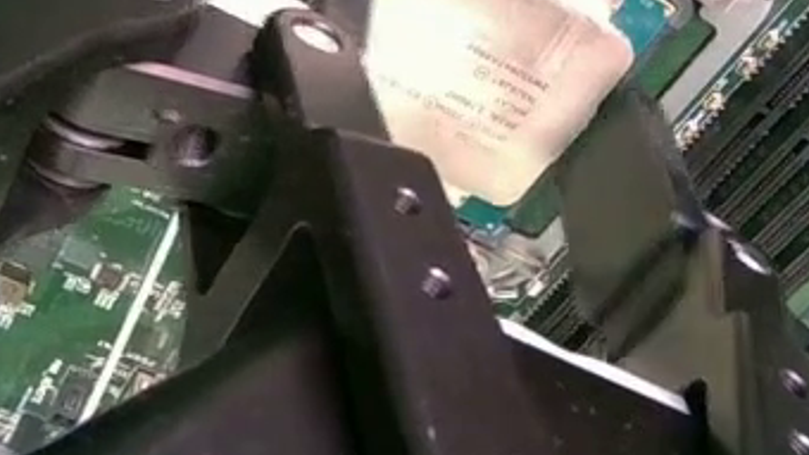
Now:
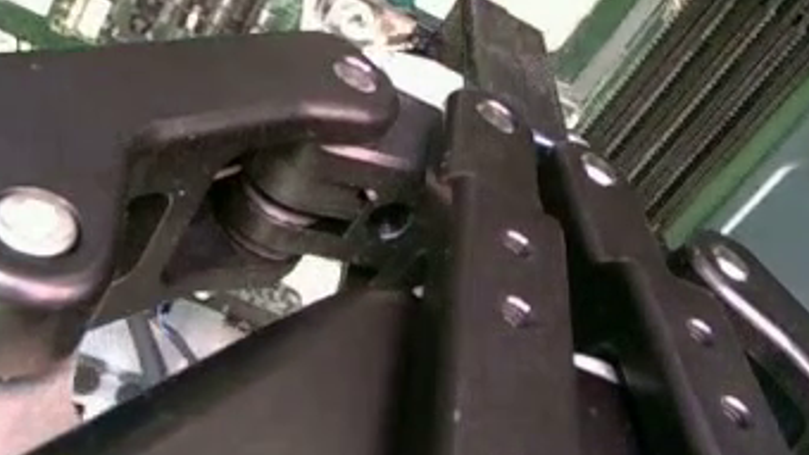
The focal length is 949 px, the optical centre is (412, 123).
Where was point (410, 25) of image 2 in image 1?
hidden
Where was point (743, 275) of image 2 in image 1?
on the gripper
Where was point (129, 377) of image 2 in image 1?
out of view
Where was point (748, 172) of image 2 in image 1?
hidden
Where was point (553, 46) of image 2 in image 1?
[507, 199]
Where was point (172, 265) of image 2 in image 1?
on the gripper
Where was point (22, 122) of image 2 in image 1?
on the gripper
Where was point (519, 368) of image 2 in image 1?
on the gripper
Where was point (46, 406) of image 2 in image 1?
on the gripper
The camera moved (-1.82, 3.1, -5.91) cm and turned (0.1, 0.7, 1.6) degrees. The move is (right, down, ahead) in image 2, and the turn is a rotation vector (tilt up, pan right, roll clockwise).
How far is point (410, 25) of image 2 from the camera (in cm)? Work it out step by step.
In image 1: hidden, so can't triangulate
Depth ≈ 22.6 cm
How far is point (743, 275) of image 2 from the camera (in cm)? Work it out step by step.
In image 1: it moves with the camera, so can't triangulate
Depth ≈ 11.9 cm
